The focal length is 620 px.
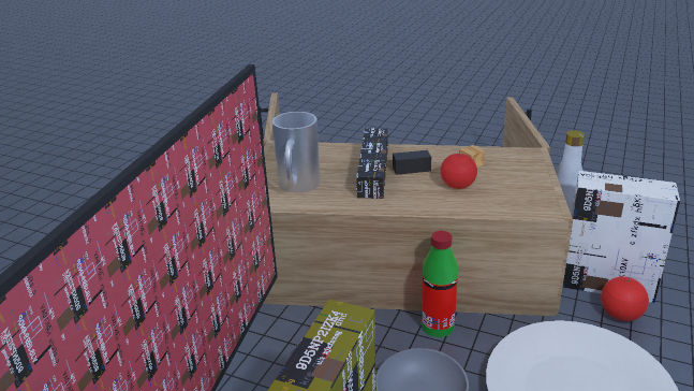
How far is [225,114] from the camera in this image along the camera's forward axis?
700 mm

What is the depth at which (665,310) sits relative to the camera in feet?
3.278

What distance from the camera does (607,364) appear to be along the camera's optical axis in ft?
2.953

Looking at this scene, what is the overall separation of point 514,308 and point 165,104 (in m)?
1.247

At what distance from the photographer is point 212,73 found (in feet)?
6.818

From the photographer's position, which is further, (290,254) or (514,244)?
(290,254)

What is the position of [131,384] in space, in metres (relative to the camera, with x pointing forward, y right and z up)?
(0.568, -0.188, -0.164)

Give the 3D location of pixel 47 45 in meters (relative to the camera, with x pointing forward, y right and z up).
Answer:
(2.404, -1.125, 0.565)

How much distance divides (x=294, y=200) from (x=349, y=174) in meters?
0.118

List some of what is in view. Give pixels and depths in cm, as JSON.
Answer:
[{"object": "bottle", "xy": [439, 287], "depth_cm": 92.5}, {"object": "mug", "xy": [296, 151], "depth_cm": 97.7}, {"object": "bowl", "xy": [422, 385], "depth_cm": 88.8}, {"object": "box", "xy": [620, 231], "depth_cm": 97.4}]

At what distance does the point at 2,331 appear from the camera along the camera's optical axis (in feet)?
1.353

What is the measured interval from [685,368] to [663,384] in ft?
0.243

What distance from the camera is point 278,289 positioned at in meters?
1.042

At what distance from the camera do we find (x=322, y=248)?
98.9cm

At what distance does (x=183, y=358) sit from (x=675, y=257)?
89.9 centimetres

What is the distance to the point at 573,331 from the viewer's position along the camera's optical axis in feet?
3.098
